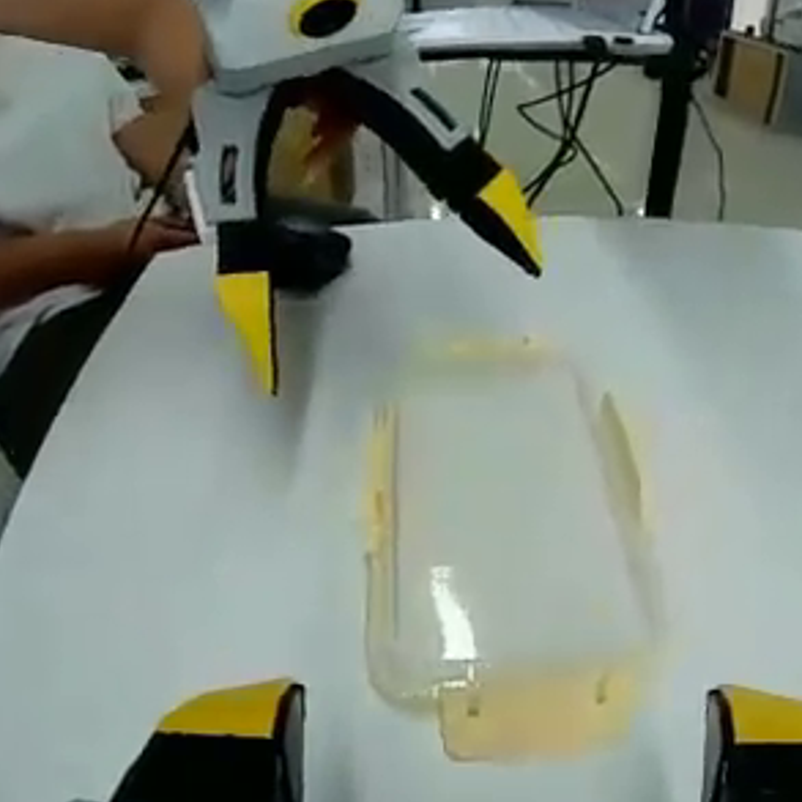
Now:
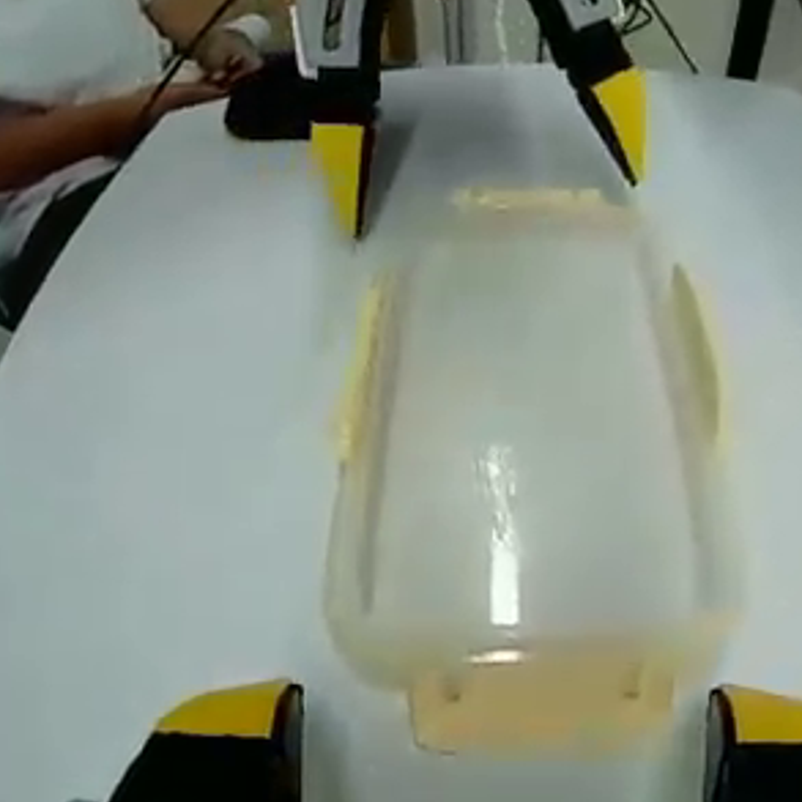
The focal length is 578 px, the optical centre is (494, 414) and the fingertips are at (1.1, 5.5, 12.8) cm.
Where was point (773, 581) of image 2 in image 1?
[697, 612]
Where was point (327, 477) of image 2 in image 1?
[352, 565]
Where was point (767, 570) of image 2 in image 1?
[692, 605]
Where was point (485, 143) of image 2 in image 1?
[435, 294]
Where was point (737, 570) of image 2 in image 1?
[669, 607]
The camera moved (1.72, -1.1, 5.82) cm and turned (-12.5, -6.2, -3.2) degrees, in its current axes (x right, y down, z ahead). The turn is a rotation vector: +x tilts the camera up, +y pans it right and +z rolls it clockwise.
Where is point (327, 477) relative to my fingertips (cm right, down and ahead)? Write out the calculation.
Same point in image 1: (352, 565)
Lens distortion: small
Corrected for the turn = (352, 565) rotated by (12.5, 6.2, 3.2) degrees = (416, 428)
Disparity in x = 416 - 327 = 89 px
Pixels from centre = 416 - 494 = -78 px
Depth = (focal length * move right - pixels from centre * move ahead) / disparity = (578 * 1.72 - (-78) * 5.82) / 89 = (994.16 - (-453.96)) / 89 = 1448.12 / 89 = 16.3 cm
Right of the camera: about -4.9 cm
Down from the camera: about 1.8 cm
Offset = (right, down, depth) - fingertips = (-4.9, 1.8, 16.3) - (1.1, 5.5, 12.8) = (-6.0, -3.7, 3.5) cm
Would closing now pinch that exact spot? no
